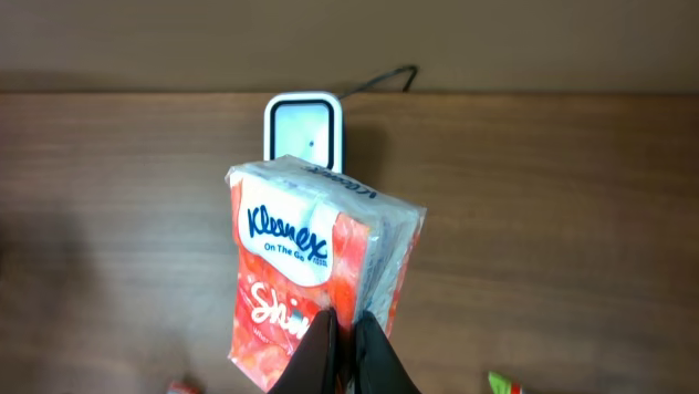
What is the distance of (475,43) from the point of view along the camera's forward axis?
1.303ft

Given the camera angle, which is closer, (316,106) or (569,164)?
(316,106)

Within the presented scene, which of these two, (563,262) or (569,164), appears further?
(569,164)

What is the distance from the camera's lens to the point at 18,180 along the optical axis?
52.1 centimetres

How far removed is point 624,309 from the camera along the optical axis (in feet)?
1.222

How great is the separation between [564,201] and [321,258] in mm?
412

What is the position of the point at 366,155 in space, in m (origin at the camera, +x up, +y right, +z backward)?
(0.054, 0.022, -0.464)

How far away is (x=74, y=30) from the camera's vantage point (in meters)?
0.432

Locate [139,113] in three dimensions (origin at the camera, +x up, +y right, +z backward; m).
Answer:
(0.126, -0.315, -0.532)

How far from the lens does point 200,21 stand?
40.2cm

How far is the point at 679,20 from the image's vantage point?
346mm

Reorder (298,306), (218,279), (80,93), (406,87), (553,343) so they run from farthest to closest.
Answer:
(80,93), (406,87), (218,279), (553,343), (298,306)

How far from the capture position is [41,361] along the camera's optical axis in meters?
0.430

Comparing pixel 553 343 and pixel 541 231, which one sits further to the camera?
pixel 541 231

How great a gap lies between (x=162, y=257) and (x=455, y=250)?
363 millimetres

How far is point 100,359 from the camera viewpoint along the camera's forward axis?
422mm

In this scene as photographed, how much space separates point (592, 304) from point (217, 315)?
16.36 inches

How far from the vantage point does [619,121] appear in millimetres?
437

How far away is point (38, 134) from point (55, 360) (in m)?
0.341

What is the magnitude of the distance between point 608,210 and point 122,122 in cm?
66.0

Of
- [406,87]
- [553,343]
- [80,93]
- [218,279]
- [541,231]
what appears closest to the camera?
[553,343]

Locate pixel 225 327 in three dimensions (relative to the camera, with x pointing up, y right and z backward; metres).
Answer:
(-0.152, -0.145, -0.416)

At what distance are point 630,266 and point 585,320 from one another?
7.9cm
